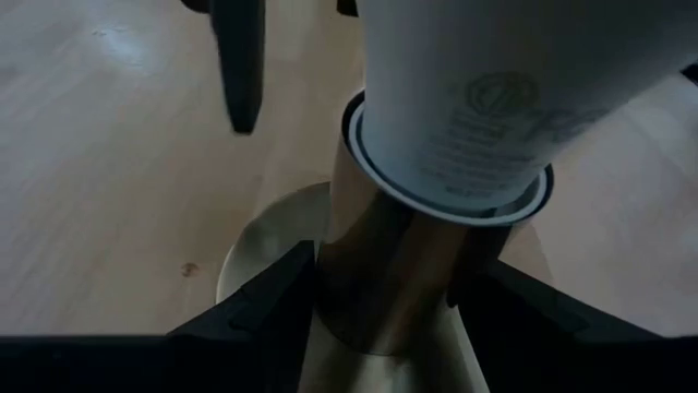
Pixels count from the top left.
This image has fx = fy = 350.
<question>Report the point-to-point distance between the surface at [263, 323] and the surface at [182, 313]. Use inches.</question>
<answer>2.8 in</answer>
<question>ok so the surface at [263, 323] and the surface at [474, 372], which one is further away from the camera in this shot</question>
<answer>the surface at [474, 372]</answer>
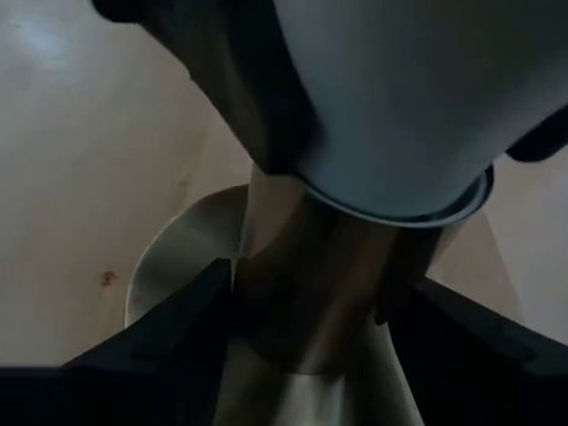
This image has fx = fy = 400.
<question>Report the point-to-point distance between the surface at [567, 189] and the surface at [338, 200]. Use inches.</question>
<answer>7.6 in</answer>
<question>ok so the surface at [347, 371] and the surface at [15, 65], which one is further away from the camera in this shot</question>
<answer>the surface at [15, 65]</answer>
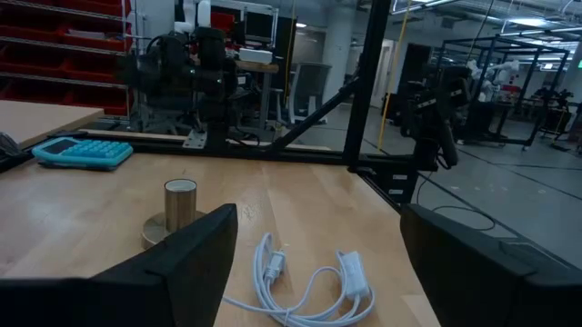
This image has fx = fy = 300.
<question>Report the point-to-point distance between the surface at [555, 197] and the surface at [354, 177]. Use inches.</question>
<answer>146.0 in</answer>
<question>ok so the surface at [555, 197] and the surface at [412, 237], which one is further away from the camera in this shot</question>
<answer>the surface at [555, 197]</answer>
